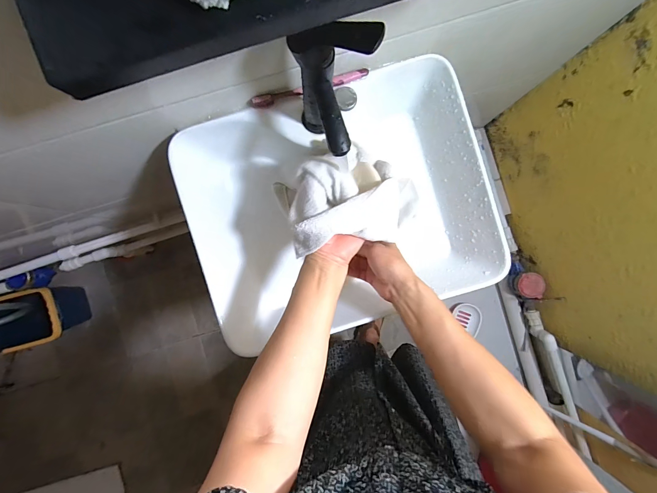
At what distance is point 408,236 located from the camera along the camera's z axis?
58.2 centimetres

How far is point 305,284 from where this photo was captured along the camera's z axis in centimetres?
39.4

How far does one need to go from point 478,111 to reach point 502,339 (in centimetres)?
83.6

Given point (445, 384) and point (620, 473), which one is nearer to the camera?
point (445, 384)

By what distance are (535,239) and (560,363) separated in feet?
1.311

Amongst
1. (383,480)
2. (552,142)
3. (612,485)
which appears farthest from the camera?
(552,142)

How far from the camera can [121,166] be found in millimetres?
563

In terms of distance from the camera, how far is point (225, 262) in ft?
1.709

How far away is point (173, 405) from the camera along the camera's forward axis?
126.3 centimetres

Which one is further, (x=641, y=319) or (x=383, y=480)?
(x=641, y=319)

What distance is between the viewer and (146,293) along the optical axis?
1289 mm

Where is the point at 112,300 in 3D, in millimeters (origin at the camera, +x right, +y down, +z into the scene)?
(-901, 224, 1299)

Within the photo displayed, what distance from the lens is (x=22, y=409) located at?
1322 millimetres

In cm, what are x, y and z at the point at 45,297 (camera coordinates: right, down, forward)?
(-98.6, 17.8, 108.8)

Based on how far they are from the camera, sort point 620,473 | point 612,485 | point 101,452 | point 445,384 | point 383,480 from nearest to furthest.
point 383,480 → point 445,384 → point 612,485 → point 620,473 → point 101,452

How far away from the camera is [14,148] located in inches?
16.55

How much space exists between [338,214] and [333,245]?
1.67 inches

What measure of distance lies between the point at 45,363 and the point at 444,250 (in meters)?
1.688

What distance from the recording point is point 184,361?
4.198 ft

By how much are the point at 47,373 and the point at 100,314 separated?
1.187 ft

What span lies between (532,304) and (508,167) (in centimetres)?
47.7

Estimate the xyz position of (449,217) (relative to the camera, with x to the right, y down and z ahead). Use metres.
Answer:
(0.223, -0.054, 0.573)

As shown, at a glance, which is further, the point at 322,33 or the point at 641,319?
the point at 641,319
